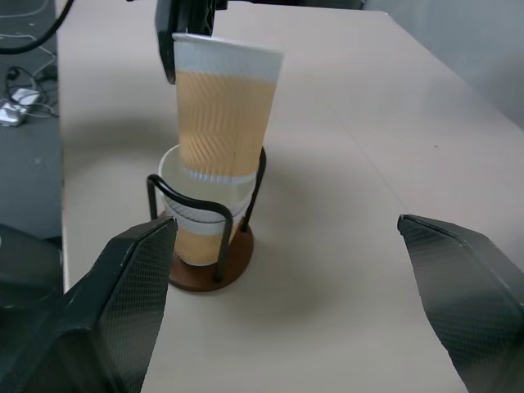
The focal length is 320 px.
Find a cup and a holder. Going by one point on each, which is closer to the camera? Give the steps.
Cup: at (226, 78), depth: about 17.4 cm
Holder: at (188, 277), depth: about 29.0 cm
Depths: 17.4 < 29.0
Closer: cup
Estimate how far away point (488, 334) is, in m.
0.07
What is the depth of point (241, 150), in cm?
20.7
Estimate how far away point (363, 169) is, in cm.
44.8
